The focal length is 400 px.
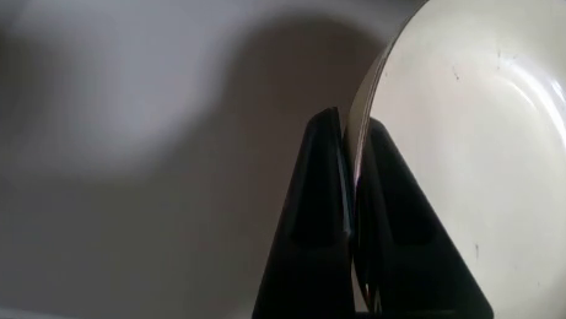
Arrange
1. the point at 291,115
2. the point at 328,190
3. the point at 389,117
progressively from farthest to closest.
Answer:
the point at 291,115 → the point at 389,117 → the point at 328,190

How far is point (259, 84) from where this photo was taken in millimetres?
174

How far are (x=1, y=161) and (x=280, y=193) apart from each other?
0.306 ft

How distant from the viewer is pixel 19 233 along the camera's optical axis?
0.131 meters

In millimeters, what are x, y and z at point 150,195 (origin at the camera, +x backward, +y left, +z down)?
(-145, 46, 12)

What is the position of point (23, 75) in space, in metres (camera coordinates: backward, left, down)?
(-0.145, 0.090, -0.029)

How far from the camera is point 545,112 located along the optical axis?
15.0 cm

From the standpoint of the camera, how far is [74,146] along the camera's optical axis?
0.470 feet

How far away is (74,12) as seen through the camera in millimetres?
159

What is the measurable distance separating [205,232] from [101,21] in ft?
0.306

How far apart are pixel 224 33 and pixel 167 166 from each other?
0.066 m

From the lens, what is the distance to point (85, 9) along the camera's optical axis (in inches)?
6.35

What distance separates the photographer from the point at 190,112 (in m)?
0.160

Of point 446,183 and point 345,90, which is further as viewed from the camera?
point 345,90

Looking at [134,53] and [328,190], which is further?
[134,53]

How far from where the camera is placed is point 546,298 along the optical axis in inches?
5.31

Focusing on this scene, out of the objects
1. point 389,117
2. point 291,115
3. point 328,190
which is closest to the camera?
point 328,190

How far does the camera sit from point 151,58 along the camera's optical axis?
0.536 ft

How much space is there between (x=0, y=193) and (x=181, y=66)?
7.5 centimetres

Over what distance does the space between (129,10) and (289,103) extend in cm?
7.6

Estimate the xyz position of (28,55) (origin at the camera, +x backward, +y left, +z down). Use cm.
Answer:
(-14.8, 9.0, -3.7)

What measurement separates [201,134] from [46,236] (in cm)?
6.0
